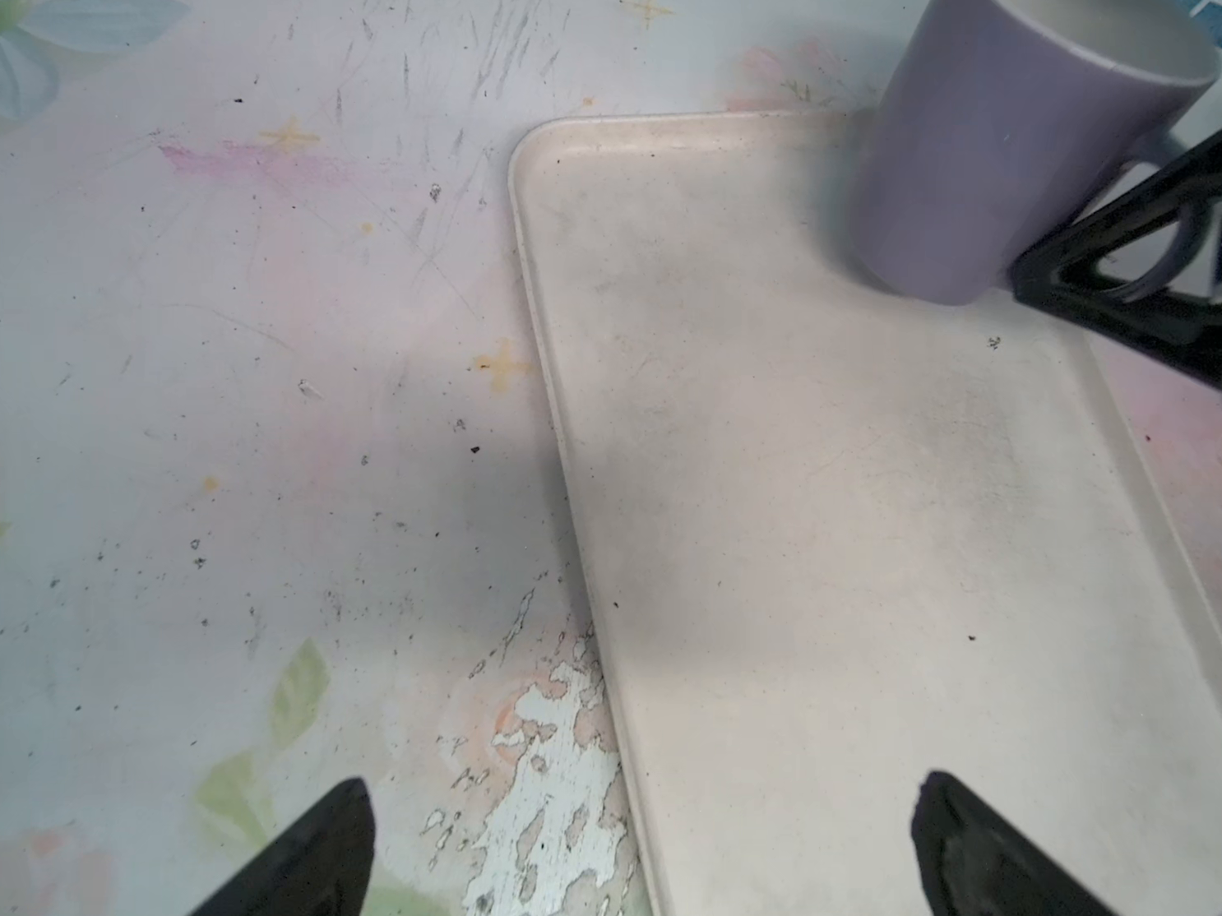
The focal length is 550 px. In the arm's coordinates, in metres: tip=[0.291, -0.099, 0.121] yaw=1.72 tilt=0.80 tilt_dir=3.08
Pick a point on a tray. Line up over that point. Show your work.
Tray: at (889, 575)
Where the gripper would land: (577, 714)
Error right in the picture: about 0.130 m
Error up in the picture: about 0.048 m
Picture right, in the arm's axes = (cos(yaw), sin(yaw)) = (cos(1.72), sin(1.72)) = (-0.149, 0.989)
Picture up, in the arm's axes = (-sin(yaw), cos(yaw)) = (-0.989, -0.149)
Move = error right * picture right + error up * picture up = 0.130 * (-0.149, 0.989) + 0.048 * (-0.989, -0.149) = (-0.067, 0.121) m
Goal = tip + move = (0.291, -0.099) + (-0.067, 0.121) = (0.224, 0.022) m
Distance to move = sqrt((-0.067)^2 + 0.121^2) = 0.138 m
Lined up before moving (within 0.02 m)? 0.138 >= 0.02, so no
